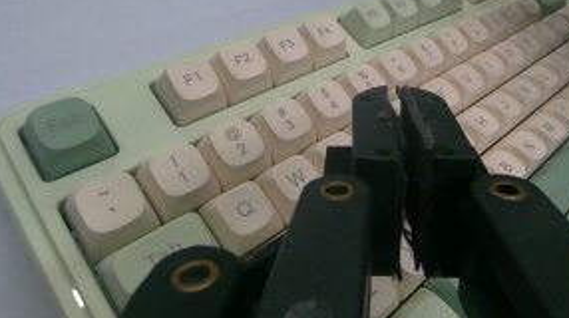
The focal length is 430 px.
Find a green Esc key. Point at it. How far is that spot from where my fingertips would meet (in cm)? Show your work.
Where the fingertips would meet: pixel (388, 125), depth: about 11.2 cm
Green Esc key: pixel (66, 140), depth: about 11.4 cm
Ahead = object depth - fingertip depth = 11.4 - 11.2 = 0.2 cm
Right of the fingertips: about -8.5 cm
Down from the fingertips: about 0.4 cm
Total distance = sqrt(ahead^2 + right^2 + down^2) = sqrt(0.2^2 + (-8.5)^2 + 0.4^2) = 8.5 cm
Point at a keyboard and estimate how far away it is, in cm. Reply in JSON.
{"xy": [150, 163], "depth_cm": 11.8}
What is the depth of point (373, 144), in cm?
8.1
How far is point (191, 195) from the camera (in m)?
0.119
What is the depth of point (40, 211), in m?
0.110
